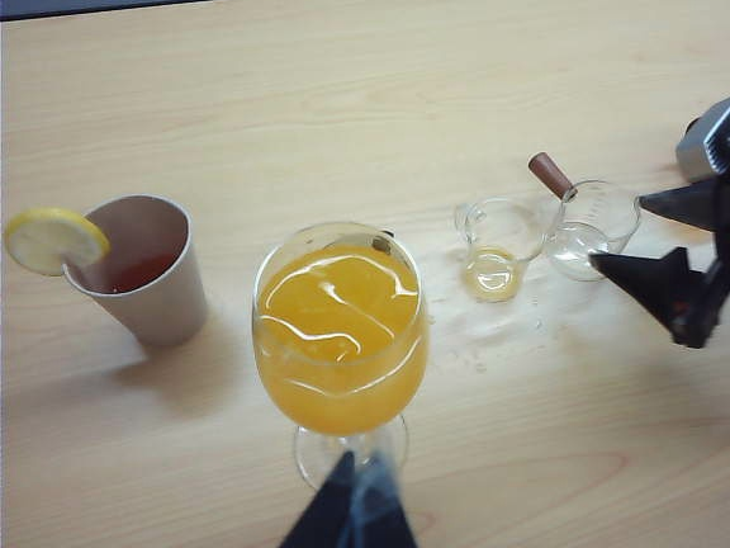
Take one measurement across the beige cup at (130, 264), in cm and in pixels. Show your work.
True size ~ 10.4 cm
Edges: (118, 198), (145, 344)
Size in the image = sqrt((145 - 118)**2 + (344 - 198)**2) = 148 px
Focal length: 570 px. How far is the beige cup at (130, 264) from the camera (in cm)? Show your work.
Depth = focal length * true size / size in the image = 570 * 10.4 / 148 = 40.1 cm
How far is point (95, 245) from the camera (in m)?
0.345
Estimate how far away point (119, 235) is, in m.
0.385
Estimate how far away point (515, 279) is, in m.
0.465
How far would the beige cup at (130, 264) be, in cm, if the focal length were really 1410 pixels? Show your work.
Depth = focal length * true size / size in the image = 1410 * 10.4 / 148 = 99.1 cm
